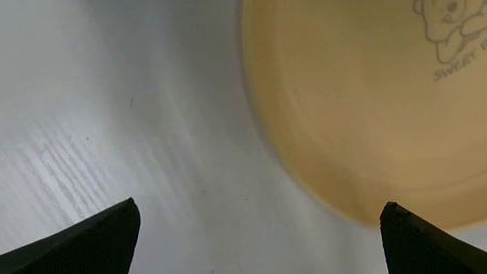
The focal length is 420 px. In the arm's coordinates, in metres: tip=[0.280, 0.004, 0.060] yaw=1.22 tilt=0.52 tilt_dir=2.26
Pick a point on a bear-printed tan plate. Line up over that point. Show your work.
Bear-printed tan plate: at (424, 43)
Where the gripper would land: (233, 156)
Gap right in the image ≈ 0.091 m
Gap up in the image ≈ 0.047 m
Image right, in the arm's axes = (cos(yaw), sin(yaw)) = (cos(1.22), sin(1.22)) = (0.344, 0.939)
Image up, in the arm's axes = (-sin(yaw), cos(yaw)) = (-0.939, 0.344)
Move = gap right · image right + gap up · image up = 0.091 · (0.344, 0.939) + 0.047 · (-0.939, 0.344) = (-0.013, 0.102) m
Target = tip + move = (0.280, 0.004) + (-0.013, 0.102) = (0.267, 0.106) m
Length of the move = √((-0.013)² + 0.102²) = 0.103 m
Lined up already (within 0.02 m)? 0.103 ≥ 0.02, so no
